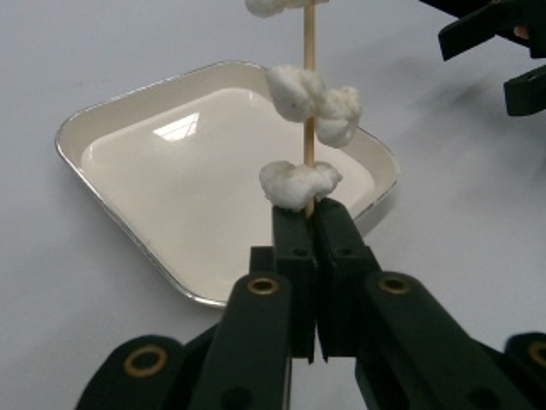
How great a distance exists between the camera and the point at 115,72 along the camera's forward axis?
10.35 inches

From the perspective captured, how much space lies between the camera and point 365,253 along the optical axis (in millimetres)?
76

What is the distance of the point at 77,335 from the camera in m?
0.14

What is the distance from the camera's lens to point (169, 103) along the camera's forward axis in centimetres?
23.8

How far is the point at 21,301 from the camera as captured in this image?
14.7 cm

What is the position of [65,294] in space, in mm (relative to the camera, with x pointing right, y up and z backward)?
(-87, -37, -152)

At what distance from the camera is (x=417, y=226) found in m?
0.21

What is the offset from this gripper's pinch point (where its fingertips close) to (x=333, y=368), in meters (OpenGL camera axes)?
(0.016, -0.060, -0.037)

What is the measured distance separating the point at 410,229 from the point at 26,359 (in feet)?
0.62

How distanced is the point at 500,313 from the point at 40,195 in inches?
9.25

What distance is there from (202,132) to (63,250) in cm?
10.6

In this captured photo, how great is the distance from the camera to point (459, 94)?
0.33 metres

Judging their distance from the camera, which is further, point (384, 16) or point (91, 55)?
point (384, 16)

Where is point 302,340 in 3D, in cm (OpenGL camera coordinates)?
(0.6, -2.8, -7.7)

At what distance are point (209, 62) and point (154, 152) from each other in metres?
0.12

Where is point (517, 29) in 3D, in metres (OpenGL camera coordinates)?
(0.175, 0.125, -0.266)

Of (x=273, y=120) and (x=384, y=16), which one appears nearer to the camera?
(x=273, y=120)

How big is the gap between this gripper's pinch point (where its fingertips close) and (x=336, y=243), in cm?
3.4

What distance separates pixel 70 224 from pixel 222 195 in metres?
0.07

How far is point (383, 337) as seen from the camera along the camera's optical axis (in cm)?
6.1

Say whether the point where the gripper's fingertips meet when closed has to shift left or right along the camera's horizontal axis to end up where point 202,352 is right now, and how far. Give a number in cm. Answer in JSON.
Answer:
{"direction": "left", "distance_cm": 2.0}

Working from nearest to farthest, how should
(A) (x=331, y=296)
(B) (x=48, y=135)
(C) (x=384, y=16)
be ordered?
1. (A) (x=331, y=296)
2. (B) (x=48, y=135)
3. (C) (x=384, y=16)

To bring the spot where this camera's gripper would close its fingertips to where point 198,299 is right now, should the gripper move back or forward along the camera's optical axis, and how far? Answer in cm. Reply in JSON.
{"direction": "forward", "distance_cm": 2.8}

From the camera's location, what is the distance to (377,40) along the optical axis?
0.38 meters

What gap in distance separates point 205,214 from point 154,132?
0.07 m

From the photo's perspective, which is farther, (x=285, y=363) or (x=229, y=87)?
(x=229, y=87)

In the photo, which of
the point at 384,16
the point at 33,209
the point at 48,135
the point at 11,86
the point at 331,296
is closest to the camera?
the point at 331,296
